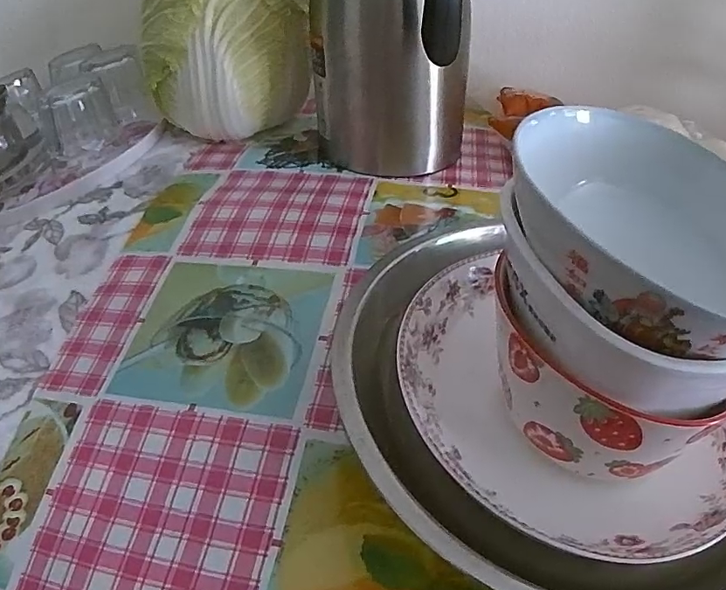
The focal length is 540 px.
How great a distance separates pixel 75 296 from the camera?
1.118 ft

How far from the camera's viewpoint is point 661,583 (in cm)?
14.2

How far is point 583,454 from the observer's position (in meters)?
0.182

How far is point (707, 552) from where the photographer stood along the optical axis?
151 millimetres

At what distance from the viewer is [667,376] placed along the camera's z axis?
134mm

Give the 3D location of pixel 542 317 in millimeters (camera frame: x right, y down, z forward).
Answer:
(58, 5, 168)

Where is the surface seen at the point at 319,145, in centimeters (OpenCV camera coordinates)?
(-3.6, -13.7, 47.3)

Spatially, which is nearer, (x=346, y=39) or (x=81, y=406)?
(x=81, y=406)

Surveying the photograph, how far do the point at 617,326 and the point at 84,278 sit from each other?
1.137ft

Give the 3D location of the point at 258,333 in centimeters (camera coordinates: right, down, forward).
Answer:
(-6.1, 2.2, 30.9)

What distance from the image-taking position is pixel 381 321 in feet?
0.779

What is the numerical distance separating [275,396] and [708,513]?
0.716 feet

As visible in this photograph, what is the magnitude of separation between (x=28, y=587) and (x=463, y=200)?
1.266 ft

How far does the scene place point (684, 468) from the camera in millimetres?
203

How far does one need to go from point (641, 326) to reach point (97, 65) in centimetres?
53.7

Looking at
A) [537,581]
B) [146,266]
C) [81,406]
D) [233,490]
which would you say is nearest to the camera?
[537,581]

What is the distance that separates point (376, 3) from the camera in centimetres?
35.5

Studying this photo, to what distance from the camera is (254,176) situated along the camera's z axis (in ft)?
1.448

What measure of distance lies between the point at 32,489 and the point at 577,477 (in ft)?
0.883

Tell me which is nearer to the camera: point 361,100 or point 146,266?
point 146,266

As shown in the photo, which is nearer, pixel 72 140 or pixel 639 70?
pixel 72 140

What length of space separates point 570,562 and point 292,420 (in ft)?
0.514

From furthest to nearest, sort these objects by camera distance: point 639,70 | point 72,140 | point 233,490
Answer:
point 639,70 → point 72,140 → point 233,490
